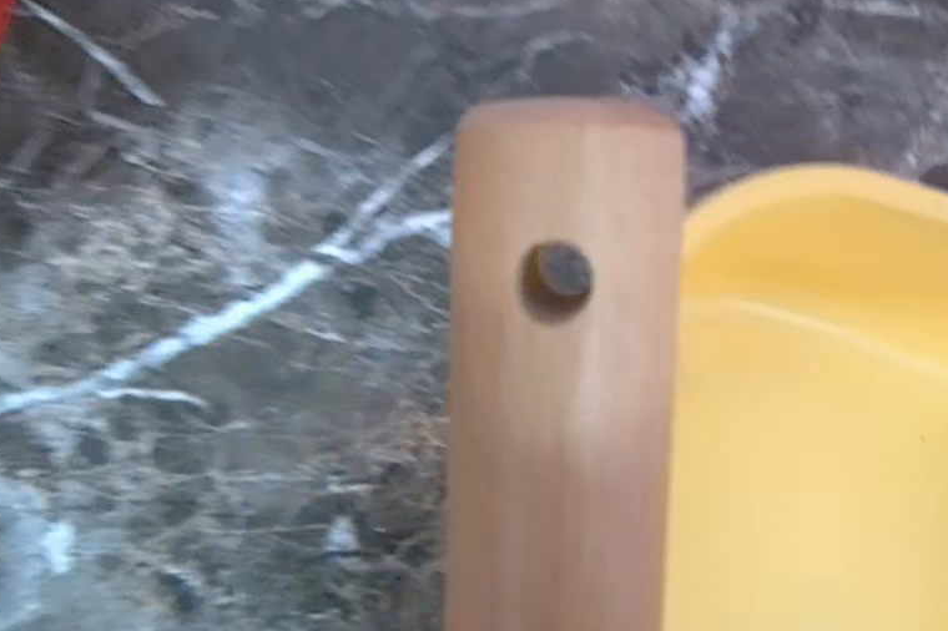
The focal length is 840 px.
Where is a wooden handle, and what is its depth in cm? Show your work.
Location: (565, 171)
Opposite edges: (448, 537), (664, 541)
Size in pixels = sqrt((664 - 448)**2 + (541 - 537)**2) = 216 px
True size ~ 2.1 cm
Distance from the camera = focal length * true size / size in pixels = 840 * 2.1 / 216 = 8.2 cm
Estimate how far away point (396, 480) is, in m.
0.215
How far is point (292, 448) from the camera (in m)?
0.213
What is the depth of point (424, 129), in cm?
22.9
